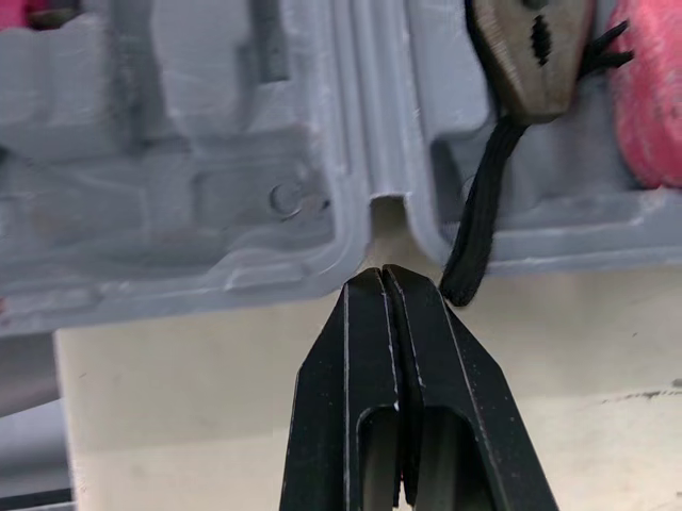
[request] Measure how far point [548, 269] and point [525, 40] are from each other. In millimeters, please. No need to be exact.
[reply] 54 millimetres.
[request] How far back from the lens is point [525, 40] in millimeters? No need to be exact.
[reply] 97 millimetres.
[request] Depth-wise, point [588, 464] or point [548, 269]: which comes first?
[reply] Point [548, 269].
